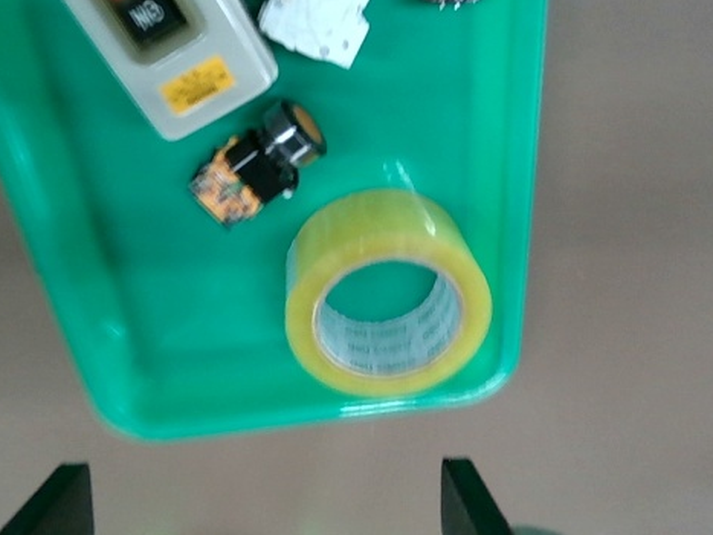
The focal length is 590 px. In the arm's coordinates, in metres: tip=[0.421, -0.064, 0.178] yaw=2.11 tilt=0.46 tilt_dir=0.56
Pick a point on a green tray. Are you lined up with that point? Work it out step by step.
Green tray: pixel (168, 301)
Where the gripper would land: (282, 179)
Offset right in the image ≈ -0.073 m
Offset up in the image ≈ -0.079 m
Image right, in the arm's axes = (cos(yaw), sin(yaw)) = (cos(2.11), sin(2.11)) = (-0.513, 0.858)
Image up, in the arm's axes = (-sin(yaw), cos(yaw)) = (-0.858, -0.513)
Move = offset right × image right + offset up × image up = -0.073 × (-0.513, 0.858) + (-0.079) × (-0.858, -0.513) = (0.105, -0.022) m
New position = tip + move = (0.421, -0.064) + (0.105, -0.022) = (0.526, -0.086) m
Length of the move = √(0.105² + (-0.022)²) = 0.107 m
Lined up (within 0.02 m)? 0.107 ≥ 0.02, so no
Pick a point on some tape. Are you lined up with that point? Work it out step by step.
Tape: pixel (402, 355)
Where the gripper would land: (282, 179)
Offset right in the image ≈ 0.069 m
Offset up in the image ≈ -0.099 m
Image right, in the arm's axes = (cos(yaw), sin(yaw)) = (cos(2.11), sin(2.11)) = (-0.513, 0.858)
Image up, in the arm's axes = (-sin(yaw), cos(yaw)) = (-0.858, -0.513)
Move = offset right × image right + offset up × image up = 0.069 × (-0.513, 0.858) + (-0.099) × (-0.858, -0.513) = (0.050, 0.110) m
New position = tip + move = (0.421, -0.064) + (0.050, 0.110) = (0.471, 0.046) m
Length of the move = √(0.050² + 0.110²) = 0.121 m
Lined up (within 0.02 m)? 0.121 ≥ 0.02, so no
